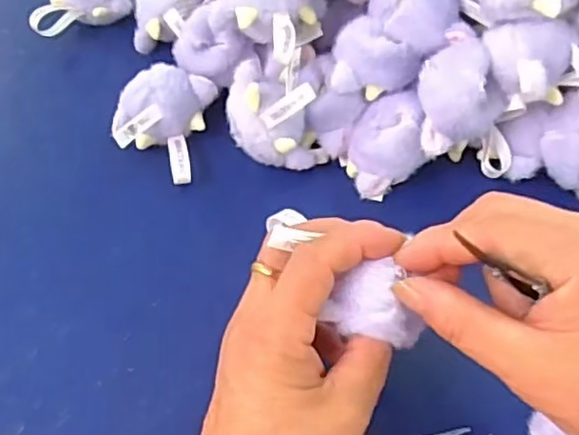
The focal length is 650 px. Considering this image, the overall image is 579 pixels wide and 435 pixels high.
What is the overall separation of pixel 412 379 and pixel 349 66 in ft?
0.627

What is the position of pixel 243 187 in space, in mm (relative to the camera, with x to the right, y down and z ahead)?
(-30, -20, 424)

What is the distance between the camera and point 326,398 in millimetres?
271

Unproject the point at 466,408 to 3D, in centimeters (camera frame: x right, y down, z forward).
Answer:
(9.0, 9.8, 34.4)

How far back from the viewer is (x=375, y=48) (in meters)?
0.404

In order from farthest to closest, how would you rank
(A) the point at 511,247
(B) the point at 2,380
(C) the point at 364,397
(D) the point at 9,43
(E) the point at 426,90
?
(D) the point at 9,43
(E) the point at 426,90
(B) the point at 2,380
(C) the point at 364,397
(A) the point at 511,247

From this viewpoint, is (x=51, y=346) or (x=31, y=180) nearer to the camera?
(x=51, y=346)

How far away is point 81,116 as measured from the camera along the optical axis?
46.7 centimetres

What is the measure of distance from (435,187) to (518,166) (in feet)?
0.166

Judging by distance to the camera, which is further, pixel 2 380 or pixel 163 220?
pixel 163 220

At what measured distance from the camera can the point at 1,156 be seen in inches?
17.52

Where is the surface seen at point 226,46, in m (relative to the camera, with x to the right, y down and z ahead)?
(-0.043, -0.116, 0.437)

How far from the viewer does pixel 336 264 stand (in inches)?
10.80

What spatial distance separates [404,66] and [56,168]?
24.2cm

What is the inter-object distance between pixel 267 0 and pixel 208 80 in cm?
6.7

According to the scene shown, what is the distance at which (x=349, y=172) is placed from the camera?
1.414ft

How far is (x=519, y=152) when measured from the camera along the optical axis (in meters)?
0.420

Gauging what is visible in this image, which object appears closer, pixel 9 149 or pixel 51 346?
pixel 51 346

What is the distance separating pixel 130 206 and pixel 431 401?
0.218 metres

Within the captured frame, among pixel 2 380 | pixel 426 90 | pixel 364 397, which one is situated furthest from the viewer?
pixel 426 90

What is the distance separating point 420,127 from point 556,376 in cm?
19.0

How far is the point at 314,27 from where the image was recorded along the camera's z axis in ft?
1.435

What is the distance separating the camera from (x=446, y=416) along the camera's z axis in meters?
0.343
